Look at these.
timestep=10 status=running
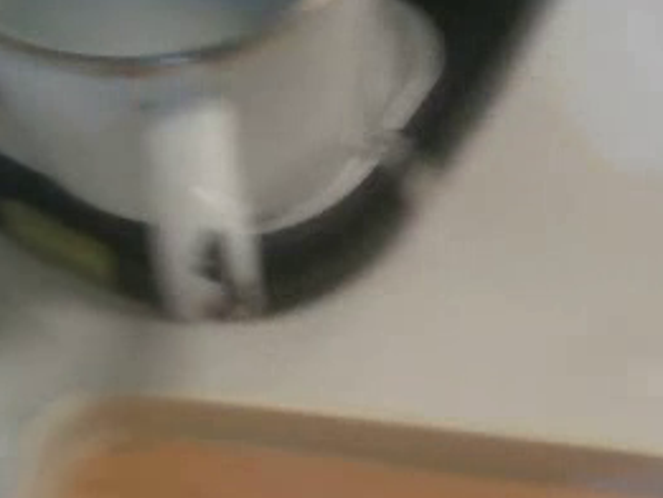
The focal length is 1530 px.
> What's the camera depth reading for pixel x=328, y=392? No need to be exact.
~32 centimeters
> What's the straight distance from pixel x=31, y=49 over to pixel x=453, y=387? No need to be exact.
~13 centimeters
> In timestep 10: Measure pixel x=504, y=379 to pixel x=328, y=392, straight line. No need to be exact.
~4 centimeters
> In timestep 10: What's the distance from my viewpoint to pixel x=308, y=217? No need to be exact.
~31 centimeters
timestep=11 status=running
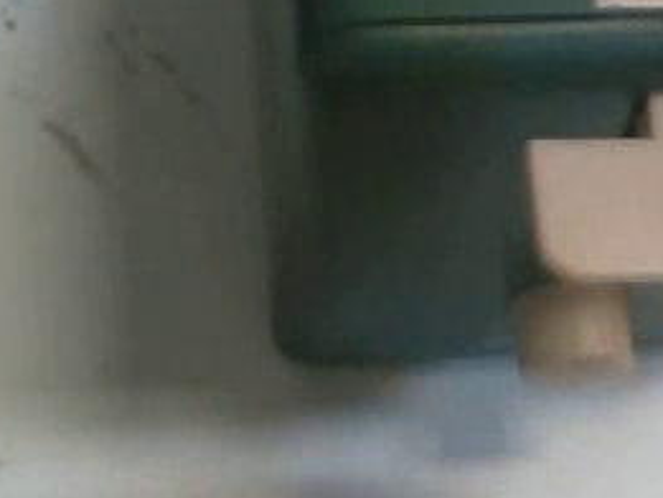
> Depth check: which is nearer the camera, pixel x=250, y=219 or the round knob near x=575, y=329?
the round knob near x=575, y=329
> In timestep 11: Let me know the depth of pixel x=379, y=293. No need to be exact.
~34 centimeters
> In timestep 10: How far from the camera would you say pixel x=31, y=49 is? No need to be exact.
~24 centimeters
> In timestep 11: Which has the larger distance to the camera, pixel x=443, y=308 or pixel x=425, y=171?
pixel x=443, y=308
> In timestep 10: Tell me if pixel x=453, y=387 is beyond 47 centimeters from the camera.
no
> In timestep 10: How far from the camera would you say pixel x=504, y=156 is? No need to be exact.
~34 centimeters
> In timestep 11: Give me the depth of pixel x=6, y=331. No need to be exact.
~39 centimeters
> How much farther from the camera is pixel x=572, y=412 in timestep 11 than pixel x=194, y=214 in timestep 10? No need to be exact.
14 centimeters
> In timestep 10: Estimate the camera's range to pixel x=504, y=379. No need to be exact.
~32 centimeters
